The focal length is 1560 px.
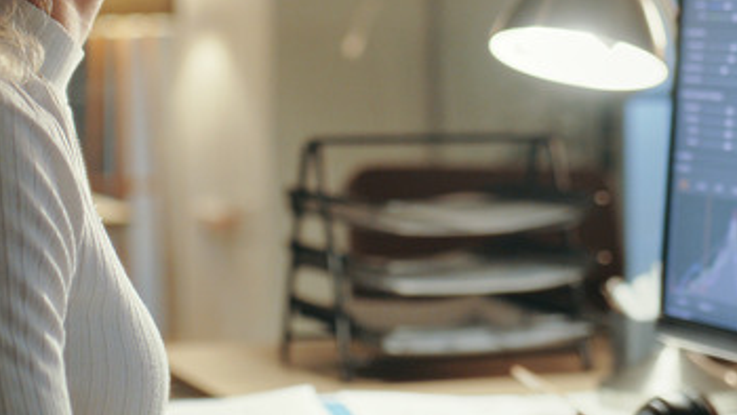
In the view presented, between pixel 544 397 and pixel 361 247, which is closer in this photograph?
pixel 544 397

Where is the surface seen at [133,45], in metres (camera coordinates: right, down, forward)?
(-0.83, -0.57, 5.60)

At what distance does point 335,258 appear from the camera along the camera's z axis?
6.74 ft

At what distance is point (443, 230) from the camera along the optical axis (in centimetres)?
201

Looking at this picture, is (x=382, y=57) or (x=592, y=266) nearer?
(x=592, y=266)

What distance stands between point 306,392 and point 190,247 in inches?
149

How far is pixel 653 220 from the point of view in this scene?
3.39 m

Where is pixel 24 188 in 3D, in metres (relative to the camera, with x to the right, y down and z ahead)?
(-0.17, -0.01, 0.77)

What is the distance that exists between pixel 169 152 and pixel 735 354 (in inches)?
173

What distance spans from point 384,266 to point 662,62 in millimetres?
725

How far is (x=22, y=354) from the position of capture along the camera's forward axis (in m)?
0.73

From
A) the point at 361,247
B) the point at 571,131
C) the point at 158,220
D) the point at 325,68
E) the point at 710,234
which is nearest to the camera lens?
the point at 710,234

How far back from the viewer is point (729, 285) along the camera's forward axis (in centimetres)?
126

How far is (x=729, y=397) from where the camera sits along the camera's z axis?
1.58 metres

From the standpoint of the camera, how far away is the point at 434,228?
2007 millimetres

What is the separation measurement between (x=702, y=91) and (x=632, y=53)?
0.17m

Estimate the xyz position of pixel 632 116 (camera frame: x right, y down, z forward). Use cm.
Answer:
(58, -20, 341)

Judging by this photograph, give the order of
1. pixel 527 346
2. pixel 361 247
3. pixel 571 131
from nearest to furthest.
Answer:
pixel 527 346, pixel 361 247, pixel 571 131

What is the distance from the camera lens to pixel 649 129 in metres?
3.34

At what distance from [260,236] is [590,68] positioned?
10.3 ft

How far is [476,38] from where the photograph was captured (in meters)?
4.34

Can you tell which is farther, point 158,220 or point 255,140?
point 158,220

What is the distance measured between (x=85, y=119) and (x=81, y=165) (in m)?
4.75
